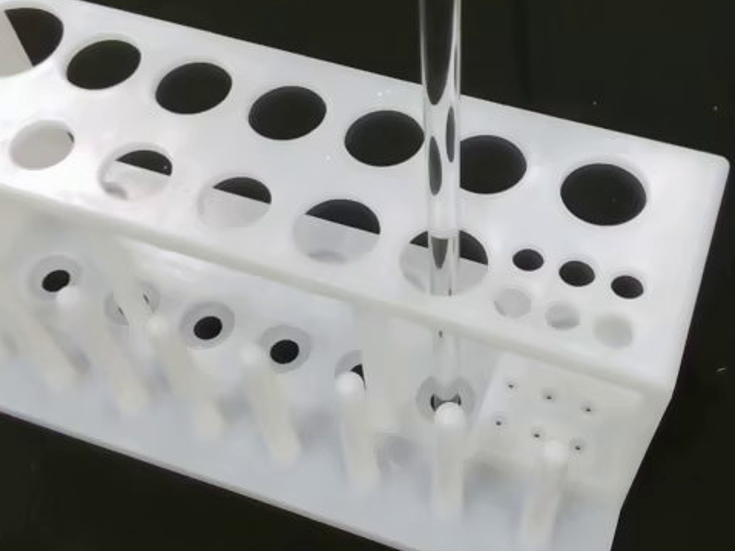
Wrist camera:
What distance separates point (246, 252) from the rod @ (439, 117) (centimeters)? It comes to 6.4 centimetres.
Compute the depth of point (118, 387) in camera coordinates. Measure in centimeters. The camera is 29.0 centimetres from point (118, 387).
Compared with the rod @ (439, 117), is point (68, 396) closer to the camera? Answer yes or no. No.
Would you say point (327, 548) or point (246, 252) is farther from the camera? Point (327, 548) is further.
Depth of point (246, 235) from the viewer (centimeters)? 23.6 centimetres.
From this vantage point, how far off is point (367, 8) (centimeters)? About 40.5 centimetres from the camera.
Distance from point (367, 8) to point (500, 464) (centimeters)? It comes to 21.6 centimetres.
